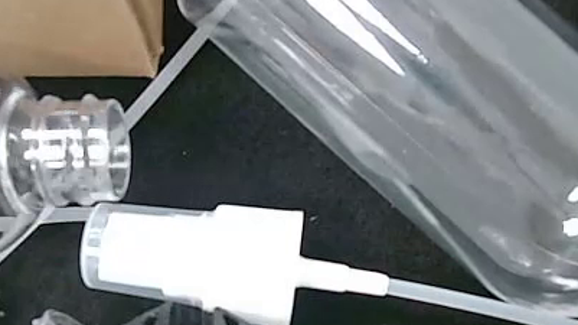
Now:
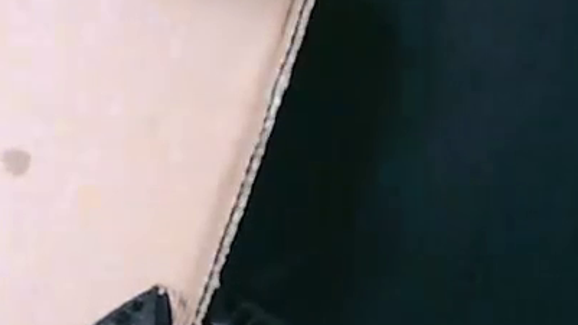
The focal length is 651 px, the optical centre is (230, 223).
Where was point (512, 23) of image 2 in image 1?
out of view
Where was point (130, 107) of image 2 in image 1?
out of view
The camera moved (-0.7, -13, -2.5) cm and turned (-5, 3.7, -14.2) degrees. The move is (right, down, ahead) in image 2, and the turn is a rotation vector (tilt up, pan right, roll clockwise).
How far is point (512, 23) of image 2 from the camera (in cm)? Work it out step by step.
Same point in image 1: out of view, so can't triangulate
Estimated depth ≈ 17.3 cm
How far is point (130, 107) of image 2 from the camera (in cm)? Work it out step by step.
Same point in image 1: out of view, so can't triangulate
Estimated depth ≈ 17.0 cm
